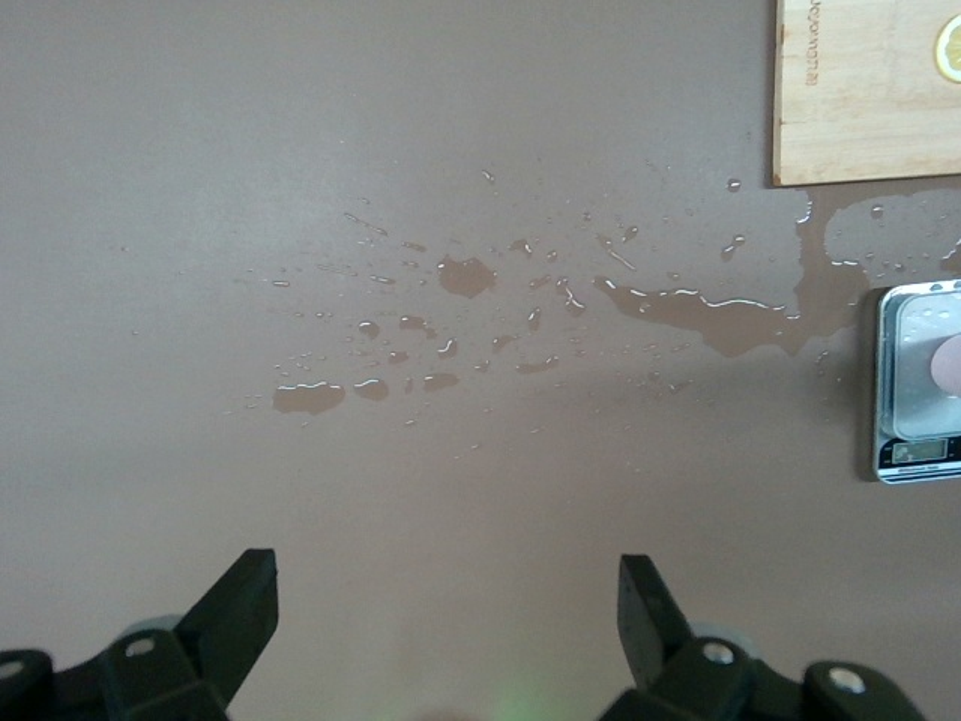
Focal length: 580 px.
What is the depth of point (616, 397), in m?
0.589
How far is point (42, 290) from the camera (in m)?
0.557
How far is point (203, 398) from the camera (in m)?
0.583
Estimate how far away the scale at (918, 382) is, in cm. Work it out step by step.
Actual span ≈ 20.2 cm
Opposite edges: (915, 284), (915, 481)
Apparent span = 481 - 284 = 197 px
Distance from the camera = focal length · actual span / apparent span = 580 · 20.2 / 197 = 59.5 cm
